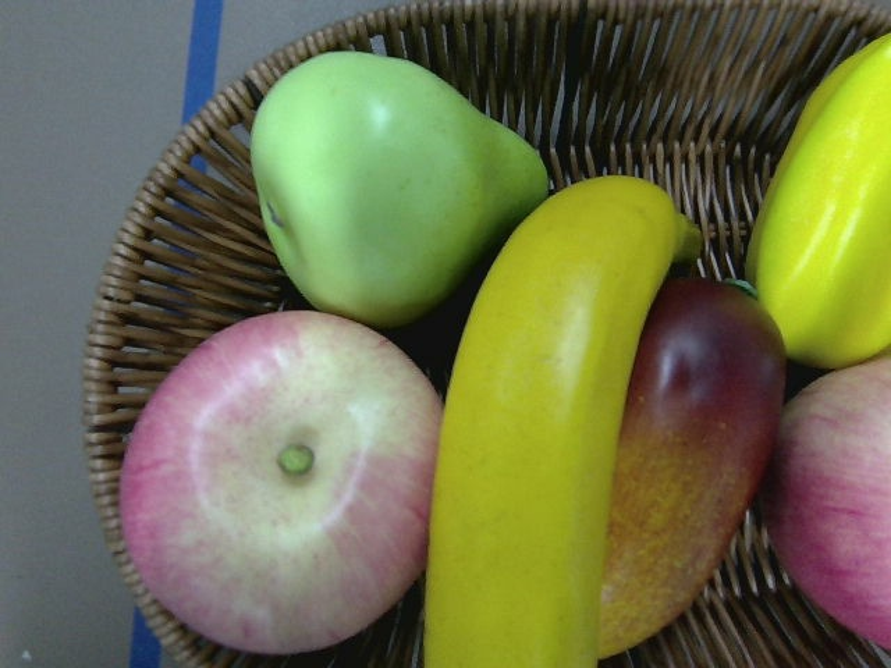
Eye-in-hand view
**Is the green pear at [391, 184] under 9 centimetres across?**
Yep

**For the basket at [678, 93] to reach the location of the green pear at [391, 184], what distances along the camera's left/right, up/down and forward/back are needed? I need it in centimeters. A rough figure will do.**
9 centimetres to the left, 4 centimetres down, 6 centimetres back

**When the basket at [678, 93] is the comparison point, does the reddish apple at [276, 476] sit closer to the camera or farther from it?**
Closer

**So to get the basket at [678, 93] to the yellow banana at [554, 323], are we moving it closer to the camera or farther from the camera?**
Closer

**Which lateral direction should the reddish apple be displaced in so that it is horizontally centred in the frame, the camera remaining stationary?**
Right

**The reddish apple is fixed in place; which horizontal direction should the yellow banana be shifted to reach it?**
Left

